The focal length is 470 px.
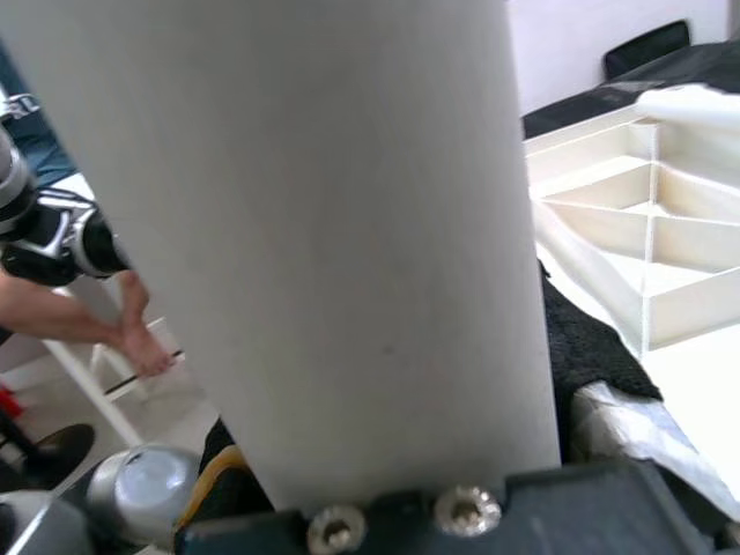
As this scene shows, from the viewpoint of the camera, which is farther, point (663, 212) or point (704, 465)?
point (663, 212)

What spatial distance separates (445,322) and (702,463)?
0.045m

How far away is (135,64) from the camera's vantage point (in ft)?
0.136

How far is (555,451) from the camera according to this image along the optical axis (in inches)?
2.78

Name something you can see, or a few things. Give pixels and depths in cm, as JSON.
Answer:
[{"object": "leg", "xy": [360, 231], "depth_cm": 4.8}]

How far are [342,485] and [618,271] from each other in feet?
1.072

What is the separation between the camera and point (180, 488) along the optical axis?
0.314 metres

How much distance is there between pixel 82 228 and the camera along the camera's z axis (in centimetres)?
39.4

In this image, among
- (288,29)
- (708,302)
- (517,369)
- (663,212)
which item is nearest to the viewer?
(288,29)

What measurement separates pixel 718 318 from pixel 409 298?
319mm

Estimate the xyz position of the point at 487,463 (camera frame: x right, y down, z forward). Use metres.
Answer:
(0.016, 0.027, 0.066)

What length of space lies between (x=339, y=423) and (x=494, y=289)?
1.00 inches

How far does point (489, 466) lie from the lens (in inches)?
2.61

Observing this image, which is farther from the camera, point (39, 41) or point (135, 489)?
point (135, 489)

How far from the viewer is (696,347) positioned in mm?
283

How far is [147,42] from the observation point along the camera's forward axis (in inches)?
1.60

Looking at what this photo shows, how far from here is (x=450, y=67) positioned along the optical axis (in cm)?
4.6

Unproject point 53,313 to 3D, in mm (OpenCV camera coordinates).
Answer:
(-572, 73, 843)
